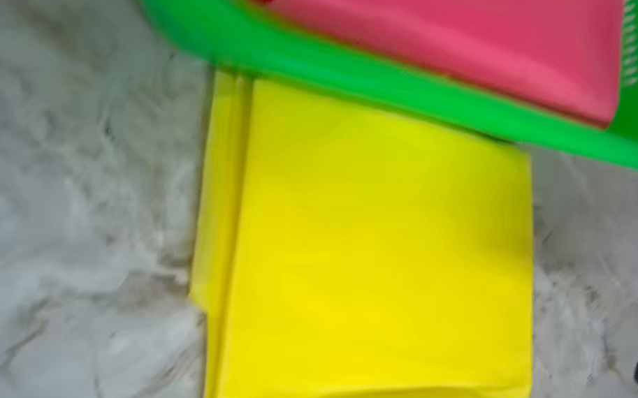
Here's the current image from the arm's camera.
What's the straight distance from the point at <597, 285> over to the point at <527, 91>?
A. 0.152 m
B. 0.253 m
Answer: B
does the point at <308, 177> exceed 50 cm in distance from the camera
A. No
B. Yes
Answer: A
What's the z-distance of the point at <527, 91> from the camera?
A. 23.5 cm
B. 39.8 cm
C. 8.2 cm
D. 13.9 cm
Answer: A
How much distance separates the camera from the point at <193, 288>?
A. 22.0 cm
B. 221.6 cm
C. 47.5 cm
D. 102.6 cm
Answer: A
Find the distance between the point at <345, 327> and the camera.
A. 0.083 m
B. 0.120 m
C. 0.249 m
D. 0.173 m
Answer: C
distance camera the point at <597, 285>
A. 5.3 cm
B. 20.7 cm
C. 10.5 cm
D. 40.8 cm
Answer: D
